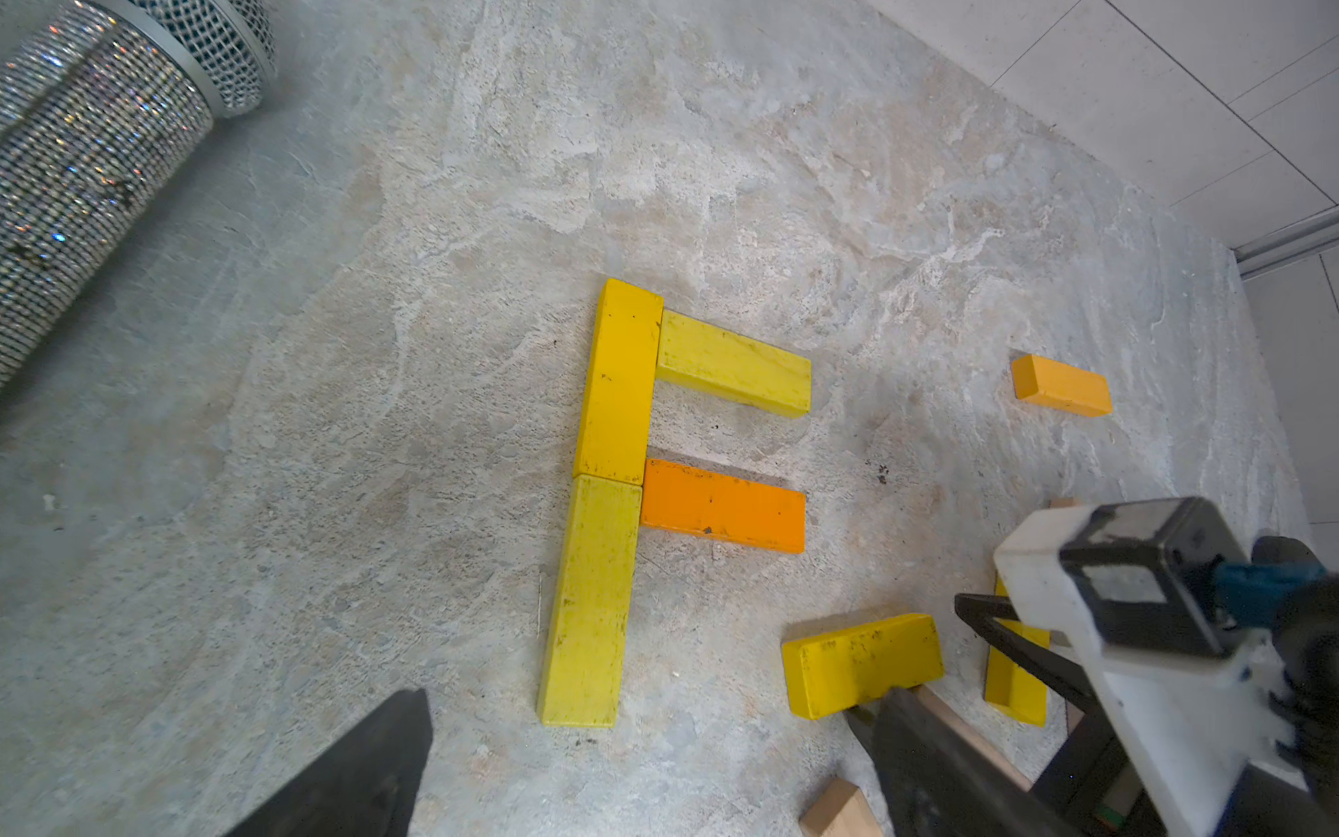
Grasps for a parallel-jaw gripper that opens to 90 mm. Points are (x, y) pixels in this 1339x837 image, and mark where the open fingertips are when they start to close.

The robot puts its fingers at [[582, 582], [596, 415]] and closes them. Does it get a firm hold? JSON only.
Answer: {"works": false, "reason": "too_narrow"}

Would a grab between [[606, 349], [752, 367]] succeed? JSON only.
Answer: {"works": false, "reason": "too_narrow"}

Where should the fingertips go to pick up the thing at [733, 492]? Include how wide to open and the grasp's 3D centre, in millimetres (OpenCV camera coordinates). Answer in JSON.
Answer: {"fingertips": [[549, 437], [716, 452]], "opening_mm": 80, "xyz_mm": [-6, 3, 213]}

